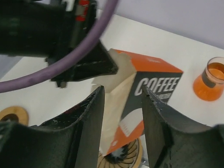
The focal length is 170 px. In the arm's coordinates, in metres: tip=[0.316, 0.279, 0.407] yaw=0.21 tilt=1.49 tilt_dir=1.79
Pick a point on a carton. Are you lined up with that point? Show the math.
Carton: at (156, 86)
Going straight down, the gripper lands at: (131, 131)
Gap right in the image: about 0.041 m
Gap up in the image: about 0.055 m
Image right, in the arm's axes = (cos(yaw), sin(yaw)) = (cos(0.21), sin(0.21)) = (0.978, 0.208)
Image up, in the arm's axes = (-sin(yaw), cos(yaw)) = (-0.208, 0.978)
Move = gap right * image right + gap up * image up = 0.041 * (0.978, 0.208) + 0.055 * (-0.208, 0.978) = (0.029, 0.062) m
Target = tip + move = (0.316, 0.279) + (0.029, 0.062) = (0.345, 0.341) m
Distance to move = sqrt(0.029^2 + 0.062^2) = 0.068 m
Lined up (within 0.02 m)? 0.068 >= 0.02, so no
